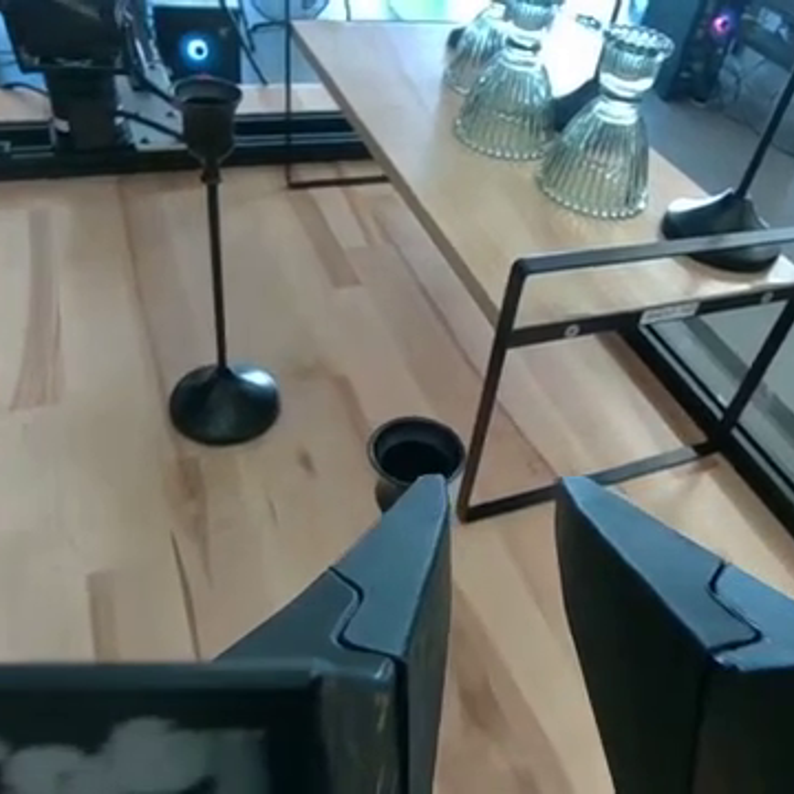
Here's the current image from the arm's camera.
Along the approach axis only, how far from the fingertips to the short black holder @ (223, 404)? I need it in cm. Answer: Around 32.0 cm forward.
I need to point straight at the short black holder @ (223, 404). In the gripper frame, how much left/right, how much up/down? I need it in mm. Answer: Move 151 mm to the left and 108 mm down.
